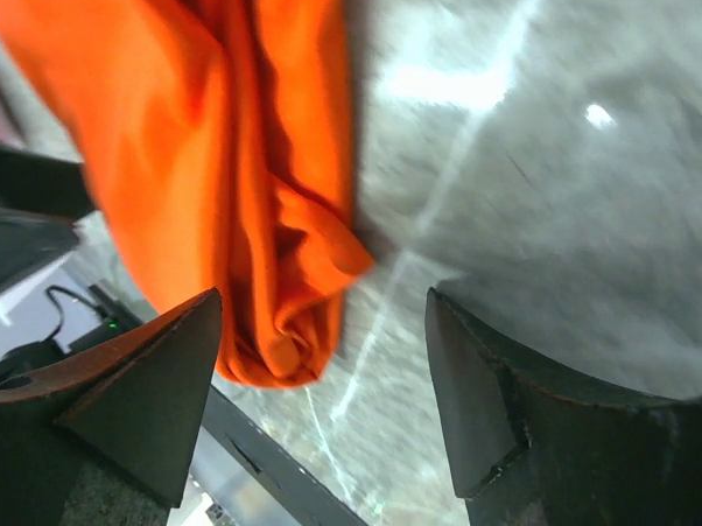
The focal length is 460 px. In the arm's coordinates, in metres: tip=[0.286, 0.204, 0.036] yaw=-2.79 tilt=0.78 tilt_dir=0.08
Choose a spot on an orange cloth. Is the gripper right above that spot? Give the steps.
Orange cloth: pixel (195, 82)
Spot straight below the gripper: (349, 279)
Error right in the image ≈ -0.044 m
Error up in the image ≈ 0.062 m
Image right, in the arm's axes = (cos(yaw), sin(yaw)) = (cos(-2.79), sin(-2.79)) = (-0.939, -0.344)
Image up, in the arm's axes = (-sin(yaw), cos(yaw)) = (0.344, -0.939)
Move = error right × image right + error up × image up = -0.044 × (-0.939, -0.344) + 0.062 × (0.344, -0.939) = (0.063, -0.043) m
Goal = tip + move = (0.286, 0.204) + (0.063, -0.043) = (0.349, 0.161) m
Distance to move = √(0.063² + (-0.043)²) = 0.076 m
Lined up (within 0.02 m)? 0.076 ≥ 0.02, so no
